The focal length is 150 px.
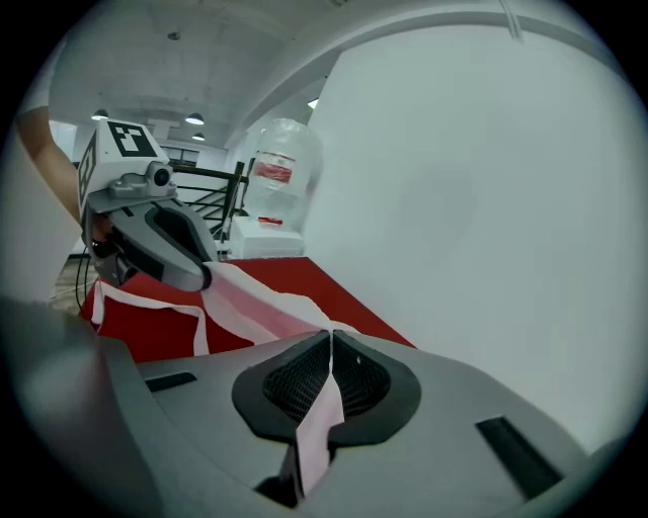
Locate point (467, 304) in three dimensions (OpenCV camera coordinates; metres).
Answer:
(0.350, 0.120, 0.306)

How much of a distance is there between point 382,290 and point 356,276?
0.11 meters

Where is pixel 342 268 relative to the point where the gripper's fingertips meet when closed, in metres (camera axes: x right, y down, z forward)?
(0.054, -0.009, 0.483)

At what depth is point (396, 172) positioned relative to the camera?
43.0cm

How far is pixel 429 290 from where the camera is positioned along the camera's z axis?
377mm

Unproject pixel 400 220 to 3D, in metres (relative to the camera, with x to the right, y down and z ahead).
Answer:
(0.211, -0.113, 0.433)

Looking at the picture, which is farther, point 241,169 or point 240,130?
point 240,130

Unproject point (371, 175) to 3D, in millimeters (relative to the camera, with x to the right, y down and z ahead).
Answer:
(143, -290, 494)

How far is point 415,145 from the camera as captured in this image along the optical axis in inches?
14.79

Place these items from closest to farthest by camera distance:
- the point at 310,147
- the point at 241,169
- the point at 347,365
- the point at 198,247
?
the point at 347,365 → the point at 198,247 → the point at 310,147 → the point at 241,169

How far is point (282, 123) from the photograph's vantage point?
46.7 centimetres

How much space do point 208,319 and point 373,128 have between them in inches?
30.69

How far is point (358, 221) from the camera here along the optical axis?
53.6 centimetres

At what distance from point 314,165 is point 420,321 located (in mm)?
797

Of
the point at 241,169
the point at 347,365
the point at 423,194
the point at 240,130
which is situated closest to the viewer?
the point at 347,365

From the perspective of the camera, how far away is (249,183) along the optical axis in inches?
22.49

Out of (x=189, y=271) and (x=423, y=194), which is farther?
(x=423, y=194)

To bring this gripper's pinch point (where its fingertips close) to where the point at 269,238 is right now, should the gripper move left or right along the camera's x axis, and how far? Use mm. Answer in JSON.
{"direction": "left", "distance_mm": 241}

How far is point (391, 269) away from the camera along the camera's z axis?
0.46 metres

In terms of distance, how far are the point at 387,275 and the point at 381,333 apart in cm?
17.8

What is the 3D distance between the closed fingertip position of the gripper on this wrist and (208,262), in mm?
106

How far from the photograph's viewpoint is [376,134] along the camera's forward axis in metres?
0.46

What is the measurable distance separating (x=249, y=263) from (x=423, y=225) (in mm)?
581

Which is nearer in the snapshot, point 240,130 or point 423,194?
point 423,194

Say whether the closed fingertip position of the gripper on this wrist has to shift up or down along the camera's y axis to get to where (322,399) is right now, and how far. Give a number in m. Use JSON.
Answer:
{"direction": "down", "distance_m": 0.179}

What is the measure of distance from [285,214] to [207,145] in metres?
5.47

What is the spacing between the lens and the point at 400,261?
43.7cm
